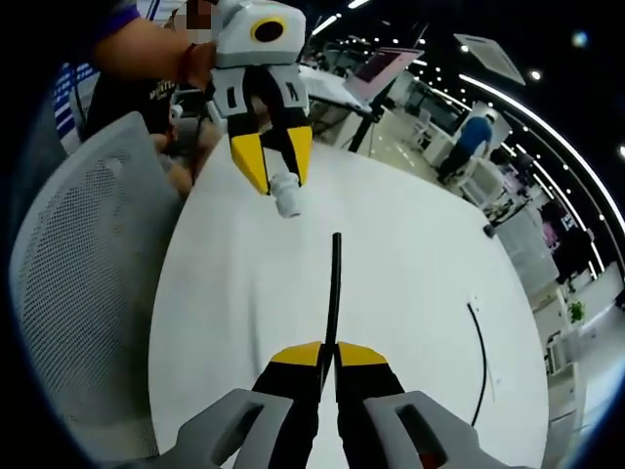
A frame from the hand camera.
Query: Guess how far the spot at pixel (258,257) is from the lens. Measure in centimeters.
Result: around 26.9 cm
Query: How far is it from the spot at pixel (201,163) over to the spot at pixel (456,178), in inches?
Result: around 137.1 in
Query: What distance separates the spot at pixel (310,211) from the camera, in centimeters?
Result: around 35.9 cm
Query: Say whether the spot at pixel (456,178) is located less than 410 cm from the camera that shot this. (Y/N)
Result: Y
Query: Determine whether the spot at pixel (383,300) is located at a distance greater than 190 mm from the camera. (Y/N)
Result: Y
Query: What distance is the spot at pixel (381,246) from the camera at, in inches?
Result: around 14.5 in
